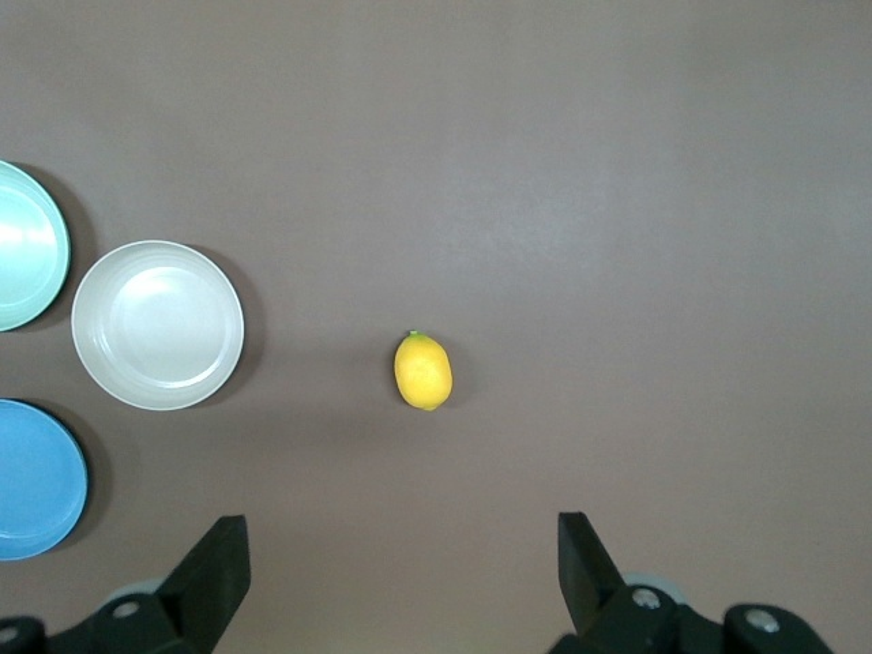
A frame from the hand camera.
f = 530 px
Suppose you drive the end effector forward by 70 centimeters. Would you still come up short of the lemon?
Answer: no
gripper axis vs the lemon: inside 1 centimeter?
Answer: no
